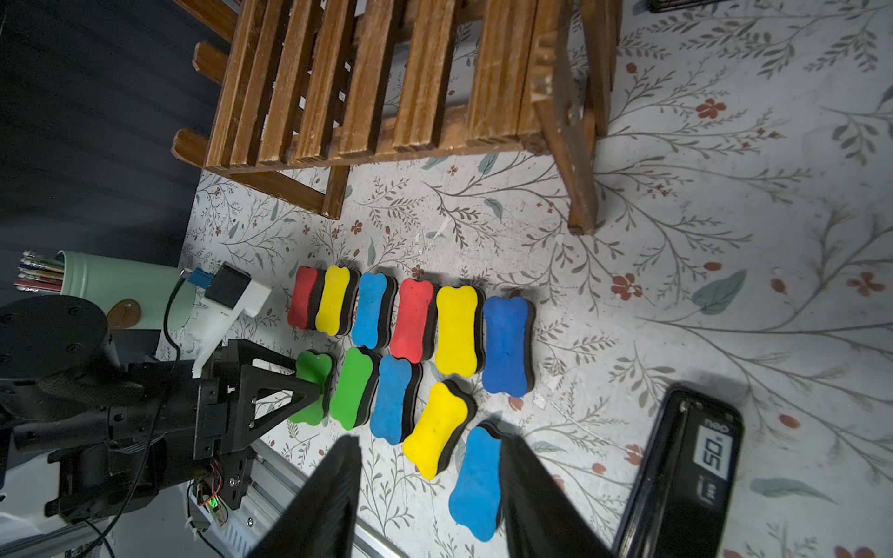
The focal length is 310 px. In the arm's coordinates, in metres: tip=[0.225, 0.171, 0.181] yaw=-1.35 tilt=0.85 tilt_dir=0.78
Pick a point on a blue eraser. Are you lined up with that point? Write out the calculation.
Blue eraser: at (476, 496)
Going straight down, the gripper lands at: (550, 392)
Error right in the picture ≈ -0.055 m
Error up in the picture ≈ -0.074 m
Picture right, in the arm's axes = (cos(yaw), sin(yaw)) = (cos(-1.35), sin(-1.35)) = (0.219, -0.976)
Picture up, in the arm's axes = (-sin(yaw), cos(yaw)) = (0.976, 0.219)
Move = error right × picture right + error up × picture up = -0.055 × (0.219, -0.976) + (-0.074) × (0.976, 0.219) = (-0.084, 0.037) m
New position = tip + move = (0.225, 0.171) + (-0.084, 0.037) = (0.141, 0.208) m
Length of the move = √((-0.084)² + 0.037²) = 0.092 m
Lined up (within 0.02 m)? 0.092 ≥ 0.02, so no
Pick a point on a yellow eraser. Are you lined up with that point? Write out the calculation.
Yellow eraser: at (460, 303)
Going straight down, the gripper lands at: (550, 392)
Error right in the picture ≈ -0.065 m
Error up in the picture ≈ 0.066 m
Picture right, in the arm's axes = (cos(yaw), sin(yaw)) = (cos(-1.35), sin(-1.35)) = (0.219, -0.976)
Picture up, in the arm's axes = (-sin(yaw), cos(yaw)) = (0.976, 0.219)
Move = error right × picture right + error up × picture up = -0.065 × (0.219, -0.976) + 0.066 × (0.976, 0.219) = (0.050, 0.078) m
New position = tip + move = (0.225, 0.171) + (0.050, 0.078) = (0.275, 0.249) m
Length of the move = √(0.050² + 0.078²) = 0.093 m
Lined up (within 0.02 m)? 0.093 ≥ 0.02, so no
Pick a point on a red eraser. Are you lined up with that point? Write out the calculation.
Red eraser: at (414, 330)
Going straight down, the gripper lands at: (550, 392)
Error right in the picture ≈ -0.113 m
Error up in the picture ≈ 0.045 m
Picture right, in the arm's axes = (cos(yaw), sin(yaw)) = (cos(-1.35), sin(-1.35)) = (0.219, -0.976)
Picture up, in the arm's axes = (-sin(yaw), cos(yaw)) = (0.976, 0.219)
Move = error right × picture right + error up × picture up = -0.113 × (0.219, -0.976) + 0.045 × (0.976, 0.219) = (0.019, 0.120) m
New position = tip + move = (0.225, 0.171) + (0.019, 0.120) = (0.244, 0.291) m
Length of the move = √(0.019² + 0.120²) = 0.121 m
Lined up (within 0.02 m)? 0.121 ≥ 0.02, so no
